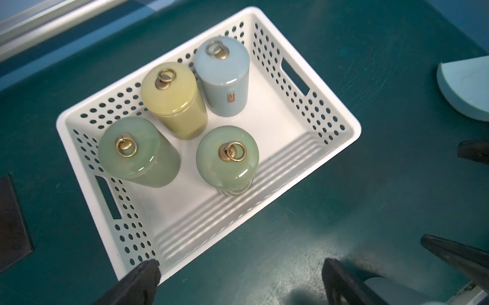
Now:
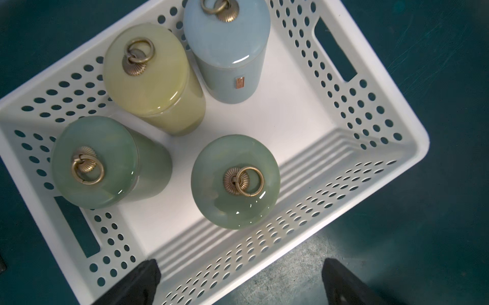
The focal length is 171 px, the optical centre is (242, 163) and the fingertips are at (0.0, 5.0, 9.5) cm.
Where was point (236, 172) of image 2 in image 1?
[227, 145]
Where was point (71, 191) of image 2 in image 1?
[112, 163]
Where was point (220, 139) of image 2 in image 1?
[216, 129]
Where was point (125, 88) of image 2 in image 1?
[155, 97]
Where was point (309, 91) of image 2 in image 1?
[284, 107]
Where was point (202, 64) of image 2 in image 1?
[206, 87]
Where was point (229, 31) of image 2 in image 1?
[223, 64]
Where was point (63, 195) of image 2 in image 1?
[104, 171]
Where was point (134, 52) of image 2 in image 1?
[163, 76]
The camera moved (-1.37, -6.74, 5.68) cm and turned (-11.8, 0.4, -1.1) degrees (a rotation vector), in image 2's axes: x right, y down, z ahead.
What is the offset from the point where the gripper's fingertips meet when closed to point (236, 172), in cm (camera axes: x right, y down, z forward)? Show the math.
Same point in image 1: (227, 145)
Lens distortion: small
Without the rotation = (227, 145) rotated by (11.8, -0.4, 1.1) degrees = (226, 108)
Parallax in y = 108 - 172 = -64 px
Pixels from centre = 108 - 163 = -55 px
Depth = (focal length · move down - pixels from centre · move ahead) / parallax = (171 · (-6.74) - (-55) · 5.68) / (-64) = (-1152.54 - (-312.4)) / (-64) = -840.14 / (-64) = 13.1 cm
Right of the camera = (x - centre x) · depth / focal length = (236 - 242) · 13.1 / 171 = -0.5 cm
Down from the camera = (y - centre y) · depth / focal length = (172 - 163) · 13.1 / 171 = 0.7 cm
Offset = (right, down, depth) - fingertips = (-0.5, 0.7, 13.1) - (0.0, 5.0, 9.5) = (-0.5, -4.3, 3.6) cm
Would closing now pinch that exact spot? no
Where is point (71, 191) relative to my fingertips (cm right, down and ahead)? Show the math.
Same point in image 1: (112, 163)
Lens distortion: small
Without the rotation = (112, 163) rotated by (11.8, -0.4, 1.1) degrees = (107, 125)
Parallax in y = 125 - 191 = -66 px
Pixels from centre = 125 - 163 = -38 px
Depth = (focal length · move down - pixels from centre · move ahead) / parallax = (171 · (-6.74) - (-38) · 5.68) / (-66) = (-1152.54 - (-215.84)) / (-66) = -936.7 / (-66) = 14.2 cm
Right of the camera ≈ -14.2 cm
Down from the camera ≈ 2.1 cm
Offset = (right, down, depth) - fingertips = (-14.2, 2.1, 14.2) - (0.0, 5.0, 9.5) = (-14.2, -2.9, 4.7) cm
Would closing now pinch that exact spot? no
